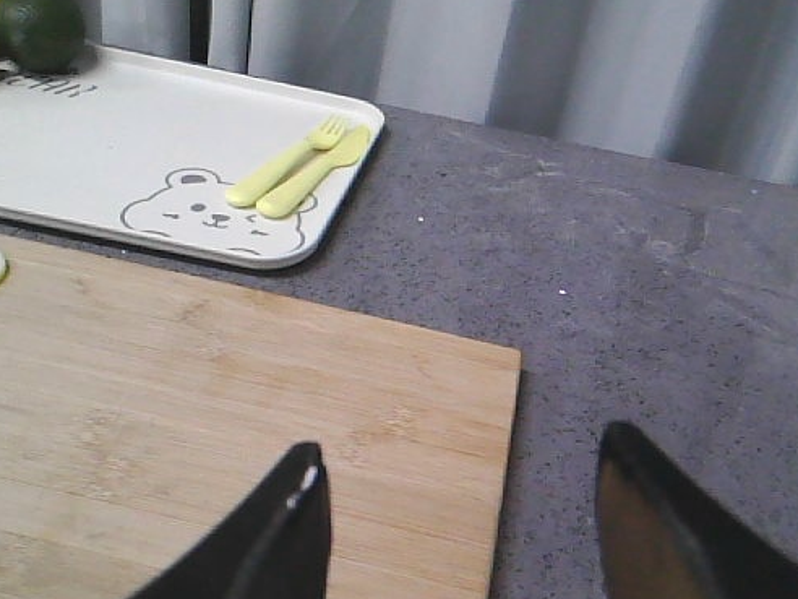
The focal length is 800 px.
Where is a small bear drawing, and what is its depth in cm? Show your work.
Location: (187, 211)
Edges: (150, 195), (303, 232)
Size in the image = sqrt((303 - 150)^2 + (232 - 195)^2) = 157 px
Real size ≈ 10.4 cm
Distance from the camera = focal length * real size / size in the image = 800 * 10.4 / 157 = 53.0 cm
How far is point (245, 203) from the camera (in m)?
0.536
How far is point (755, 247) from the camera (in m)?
0.611
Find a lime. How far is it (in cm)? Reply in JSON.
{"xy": [39, 23], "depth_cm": 62.2}
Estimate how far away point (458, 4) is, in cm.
70.1
